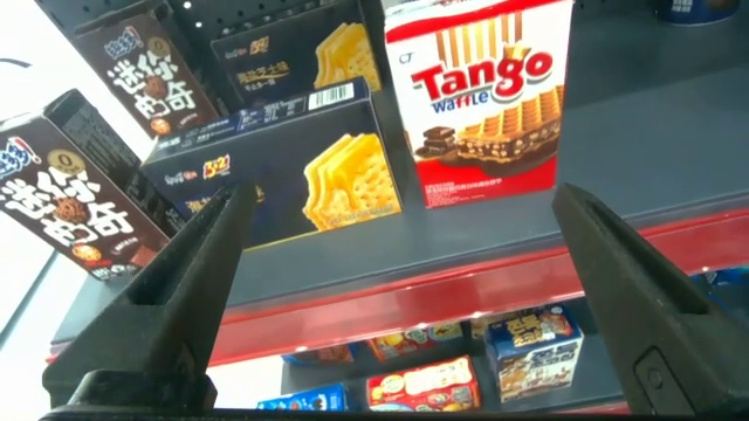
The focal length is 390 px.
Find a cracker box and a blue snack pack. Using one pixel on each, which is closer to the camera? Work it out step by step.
Cracker box: pixel (476, 50), depth ≈ 21.3 cm
Blue snack pack: pixel (325, 398), depth ≈ 54.8 cm
Compare the depths: 21.3 < 54.8
Closer to the camera: cracker box
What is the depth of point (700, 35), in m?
0.38
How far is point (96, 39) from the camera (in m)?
0.37
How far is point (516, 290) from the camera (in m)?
0.27
